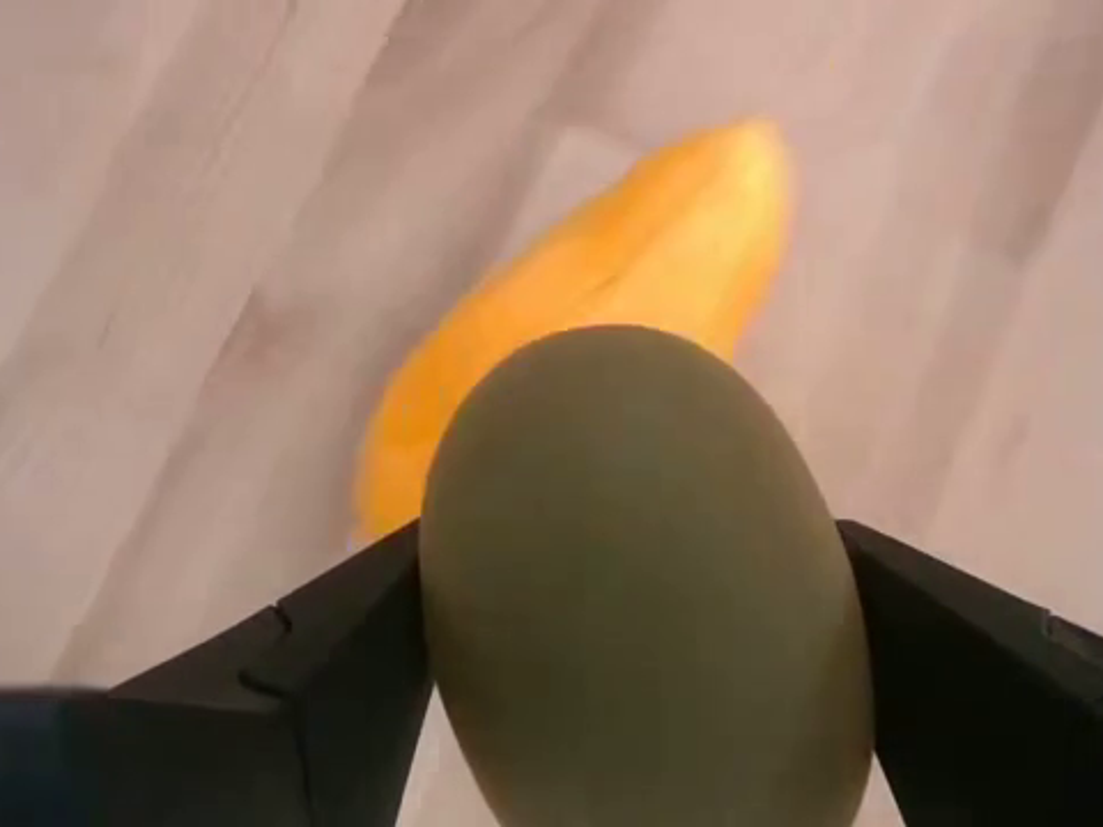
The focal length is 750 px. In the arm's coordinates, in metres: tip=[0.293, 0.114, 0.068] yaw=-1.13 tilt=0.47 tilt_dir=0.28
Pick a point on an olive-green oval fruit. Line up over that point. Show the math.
Olive-green oval fruit: pixel (644, 612)
Spot straight below the gripper: (651, 544)
Error right in the image ≈ -0.006 m
Error up in the image ≈ -0.005 m
Image right, in the arm's axes = (cos(yaw), sin(yaw)) = (cos(-1.13), sin(-1.13)) = (0.427, -0.904)
Image up, in the arm's axes = (-sin(yaw), cos(yaw)) = (0.904, 0.427)
Move = error right × image right + error up × image up = -0.006 × (0.427, -0.904) + (-0.005) × (0.904, 0.427) = (-0.007, 0.003) m
New position = tip + move = (0.293, 0.114) + (-0.007, 0.003) = (0.286, 0.117) m
Distance to move = √((-0.007)² + 0.003²) = 0.008 m
Already lined up (within 0.02 m)? 0.008 < 0.02, so yes
